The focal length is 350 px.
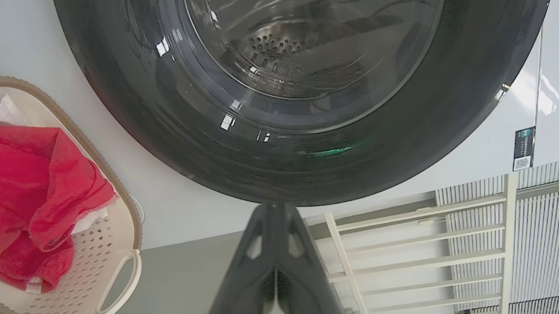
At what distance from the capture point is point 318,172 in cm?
44.4

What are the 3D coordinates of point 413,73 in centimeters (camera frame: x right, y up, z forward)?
(15.1, 9.3, 38.8)

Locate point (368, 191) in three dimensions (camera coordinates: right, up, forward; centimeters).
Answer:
(11.4, -4.5, 44.5)

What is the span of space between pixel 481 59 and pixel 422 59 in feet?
0.186

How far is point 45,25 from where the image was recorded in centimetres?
39.3

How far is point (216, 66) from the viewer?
1.483 feet

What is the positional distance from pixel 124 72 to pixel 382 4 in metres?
0.297

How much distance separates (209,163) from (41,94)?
0.219 meters

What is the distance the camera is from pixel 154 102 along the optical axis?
1.327 ft

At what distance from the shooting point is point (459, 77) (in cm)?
36.8

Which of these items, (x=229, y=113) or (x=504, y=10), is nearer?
(x=504, y=10)

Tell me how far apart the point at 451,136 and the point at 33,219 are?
0.459 meters

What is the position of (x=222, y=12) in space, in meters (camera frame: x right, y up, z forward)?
(-0.069, 0.177, 0.422)

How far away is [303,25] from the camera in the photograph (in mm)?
420

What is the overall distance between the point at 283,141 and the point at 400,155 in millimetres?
147

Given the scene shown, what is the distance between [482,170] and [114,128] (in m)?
0.497

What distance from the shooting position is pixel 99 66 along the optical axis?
0.379 m

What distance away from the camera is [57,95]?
43.8cm

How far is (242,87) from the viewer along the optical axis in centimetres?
46.4
